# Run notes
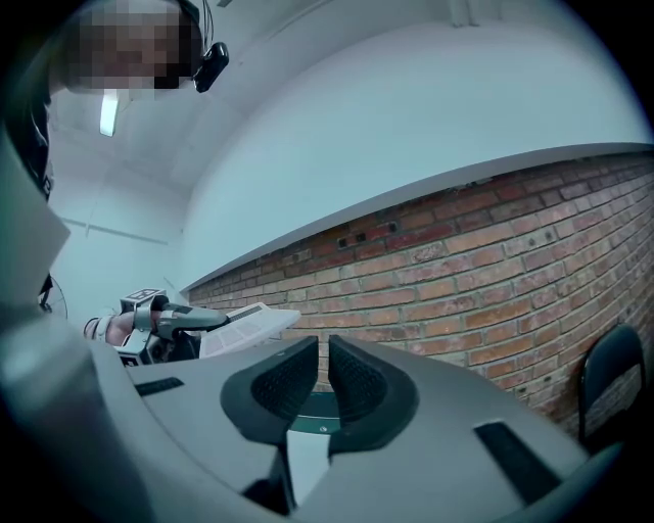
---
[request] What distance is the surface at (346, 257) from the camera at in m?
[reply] 0.62
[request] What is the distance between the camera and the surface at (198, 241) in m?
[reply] 1.33
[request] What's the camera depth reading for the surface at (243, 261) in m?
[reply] 0.90
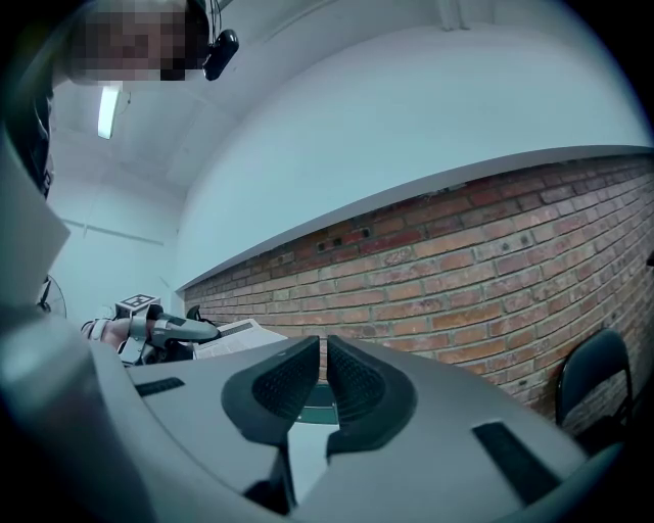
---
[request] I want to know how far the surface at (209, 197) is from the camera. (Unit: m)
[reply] 1.30
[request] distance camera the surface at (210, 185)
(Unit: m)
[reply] 1.36
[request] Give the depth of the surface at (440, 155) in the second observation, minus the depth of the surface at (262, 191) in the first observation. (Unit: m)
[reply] -0.42
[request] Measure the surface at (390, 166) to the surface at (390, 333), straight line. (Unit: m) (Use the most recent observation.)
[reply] 0.57
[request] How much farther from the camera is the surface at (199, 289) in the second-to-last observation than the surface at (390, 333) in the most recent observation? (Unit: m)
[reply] 1.02
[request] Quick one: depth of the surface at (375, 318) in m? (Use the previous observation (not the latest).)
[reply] 0.52
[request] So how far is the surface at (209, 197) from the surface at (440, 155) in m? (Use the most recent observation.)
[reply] 1.87
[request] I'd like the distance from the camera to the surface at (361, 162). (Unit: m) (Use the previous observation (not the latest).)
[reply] 0.48
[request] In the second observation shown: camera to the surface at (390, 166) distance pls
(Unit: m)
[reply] 0.44
